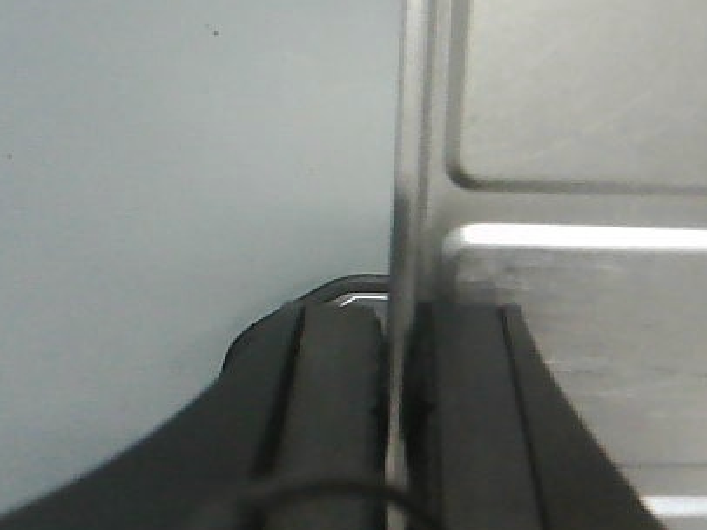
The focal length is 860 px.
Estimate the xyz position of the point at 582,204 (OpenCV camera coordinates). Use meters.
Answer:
(0.040, -0.010, 0.147)

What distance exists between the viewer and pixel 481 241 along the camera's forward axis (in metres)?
0.15

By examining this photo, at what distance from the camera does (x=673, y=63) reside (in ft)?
0.46

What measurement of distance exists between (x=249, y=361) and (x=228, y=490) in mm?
25

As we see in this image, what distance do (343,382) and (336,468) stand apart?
0.56 inches

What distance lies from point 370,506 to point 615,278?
84mm

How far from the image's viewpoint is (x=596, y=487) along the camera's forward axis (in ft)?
0.26

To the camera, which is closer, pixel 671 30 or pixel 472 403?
pixel 472 403

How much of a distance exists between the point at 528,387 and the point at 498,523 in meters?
0.03

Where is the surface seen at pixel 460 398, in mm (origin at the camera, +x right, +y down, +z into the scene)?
(11, 14, 92)

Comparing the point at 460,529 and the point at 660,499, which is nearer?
the point at 460,529

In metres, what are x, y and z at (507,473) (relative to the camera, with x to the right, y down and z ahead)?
(0.014, 0.019, 0.080)

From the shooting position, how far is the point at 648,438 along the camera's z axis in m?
0.16

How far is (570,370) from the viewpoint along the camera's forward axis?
6.02 inches

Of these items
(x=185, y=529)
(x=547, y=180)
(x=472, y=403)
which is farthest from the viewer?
(x=547, y=180)

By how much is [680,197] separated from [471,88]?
1.98 inches

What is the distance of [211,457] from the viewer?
8.0 cm

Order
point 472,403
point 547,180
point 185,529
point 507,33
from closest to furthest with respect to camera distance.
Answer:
point 185,529 → point 472,403 → point 507,33 → point 547,180

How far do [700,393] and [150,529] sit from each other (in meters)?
0.12

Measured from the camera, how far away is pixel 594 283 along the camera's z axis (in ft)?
0.49

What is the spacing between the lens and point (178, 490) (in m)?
0.07

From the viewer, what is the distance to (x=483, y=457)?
0.08 m
